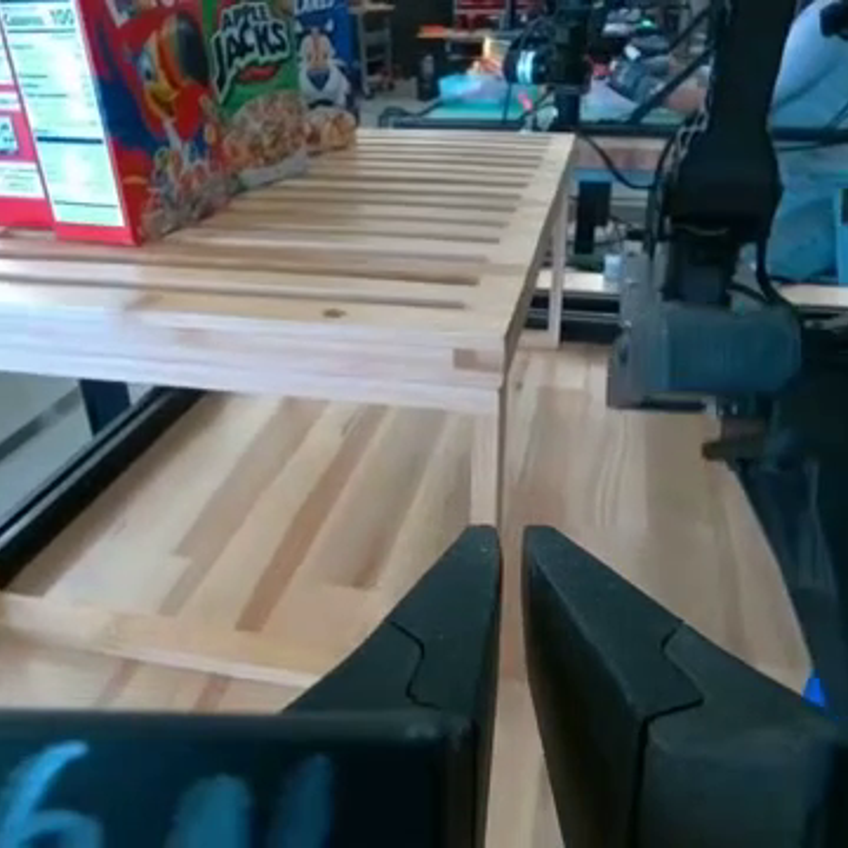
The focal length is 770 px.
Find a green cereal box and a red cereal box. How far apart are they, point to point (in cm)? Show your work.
Green cereal box: pixel (257, 161), depth ≈ 40.1 cm
Red cereal box: pixel (109, 55), depth ≈ 28.5 cm
Difference in the image plane ≈ 2.7 cm
Depth difference = 40.1 − 28.5 = 11.6 cm
Total distance = √(difference in the image plane² + depth difference²) = √(2.7² + 11.6²) = 11.9 cm
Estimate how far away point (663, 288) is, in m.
0.655
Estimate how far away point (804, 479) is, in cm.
18.0
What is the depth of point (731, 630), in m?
0.354
